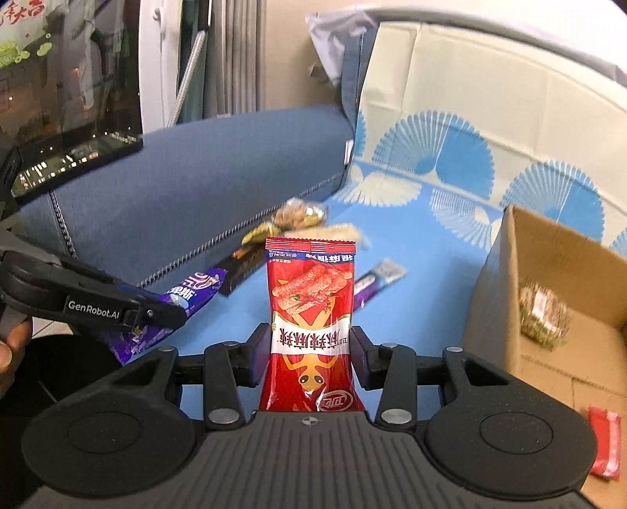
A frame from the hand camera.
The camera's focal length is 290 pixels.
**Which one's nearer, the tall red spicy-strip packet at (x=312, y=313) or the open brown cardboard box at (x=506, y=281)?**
The tall red spicy-strip packet

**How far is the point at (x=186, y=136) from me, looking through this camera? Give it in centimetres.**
Approx. 33.1 centimetres

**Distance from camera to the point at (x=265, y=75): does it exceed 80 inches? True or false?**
False

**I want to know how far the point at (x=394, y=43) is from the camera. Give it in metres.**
Approx. 0.512 metres

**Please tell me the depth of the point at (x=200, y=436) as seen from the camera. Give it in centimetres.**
Approx. 5.0 centimetres

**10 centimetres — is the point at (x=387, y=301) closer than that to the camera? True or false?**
False

